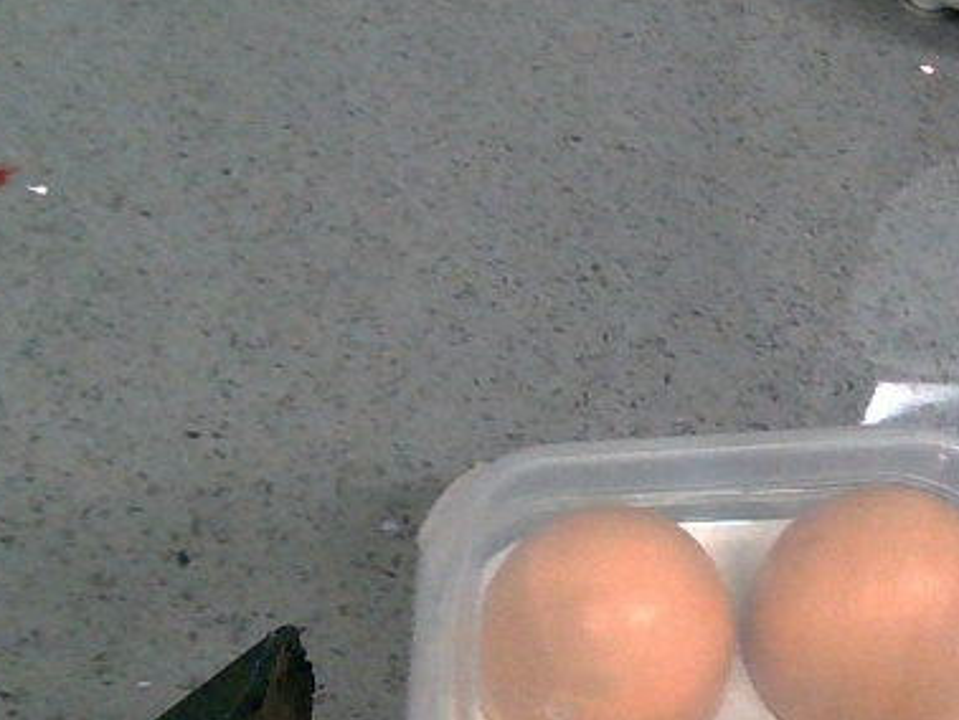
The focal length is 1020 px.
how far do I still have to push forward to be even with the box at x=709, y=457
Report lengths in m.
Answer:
0.056
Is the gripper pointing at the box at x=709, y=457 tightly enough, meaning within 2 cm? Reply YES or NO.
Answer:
YES
